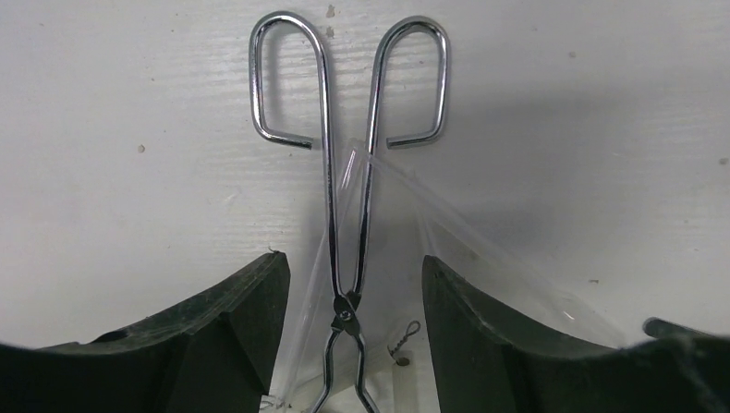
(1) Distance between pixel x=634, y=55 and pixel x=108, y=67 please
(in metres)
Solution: Roughly 0.211 m
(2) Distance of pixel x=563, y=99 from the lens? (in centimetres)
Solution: Roughly 15.9 cm
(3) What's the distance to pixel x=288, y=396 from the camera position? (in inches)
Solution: Roughly 7.7 in
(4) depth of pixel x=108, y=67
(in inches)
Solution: Roughly 6.6 in
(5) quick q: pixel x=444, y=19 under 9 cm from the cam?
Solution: No
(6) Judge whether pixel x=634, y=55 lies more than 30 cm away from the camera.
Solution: No
